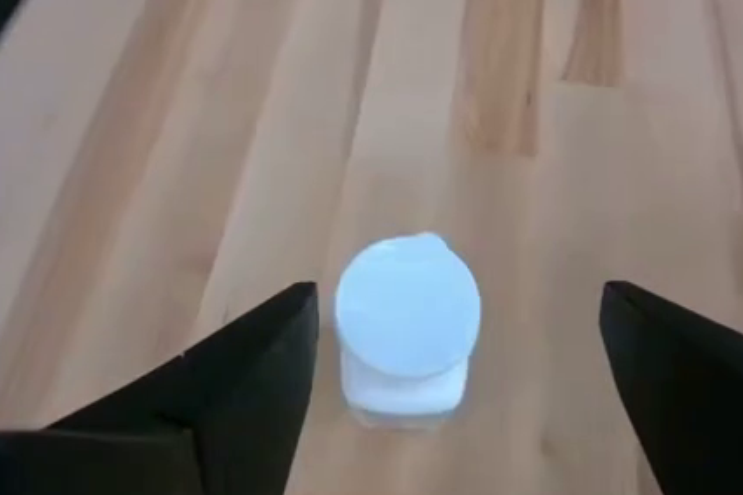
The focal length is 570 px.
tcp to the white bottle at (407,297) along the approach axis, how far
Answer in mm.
37 mm
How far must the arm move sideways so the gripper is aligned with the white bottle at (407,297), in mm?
left 14 mm
